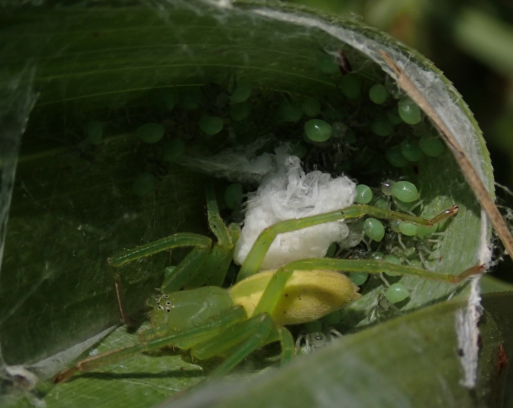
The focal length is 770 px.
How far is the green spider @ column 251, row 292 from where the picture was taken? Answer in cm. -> 7.2 centimetres
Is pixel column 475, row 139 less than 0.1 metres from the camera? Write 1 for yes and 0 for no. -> 1
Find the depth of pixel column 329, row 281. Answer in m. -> 0.071 metres
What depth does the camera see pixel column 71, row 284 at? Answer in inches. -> 2.7 inches
